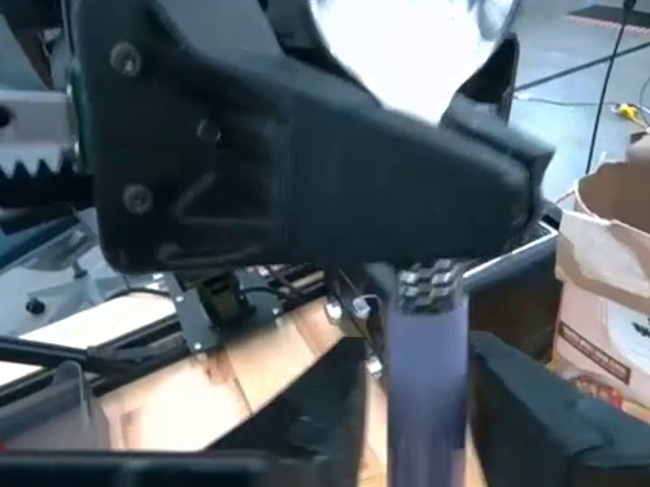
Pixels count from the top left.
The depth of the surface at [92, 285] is 204 cm.
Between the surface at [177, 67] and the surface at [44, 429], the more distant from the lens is the surface at [44, 429].
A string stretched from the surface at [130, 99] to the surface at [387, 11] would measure 5 cm.
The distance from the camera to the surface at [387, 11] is 8 cm.
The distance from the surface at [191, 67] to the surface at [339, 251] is 4 cm.
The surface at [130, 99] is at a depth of 9 cm.
